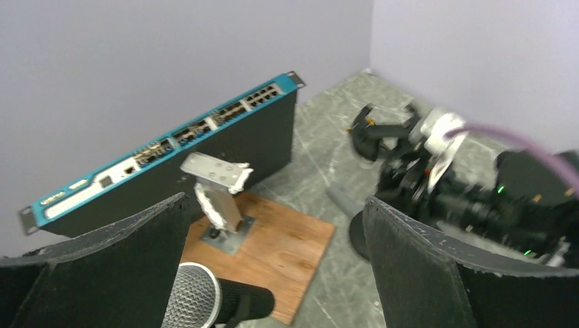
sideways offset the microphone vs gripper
left by 5.0 centimetres
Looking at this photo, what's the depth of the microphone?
21.5 centimetres
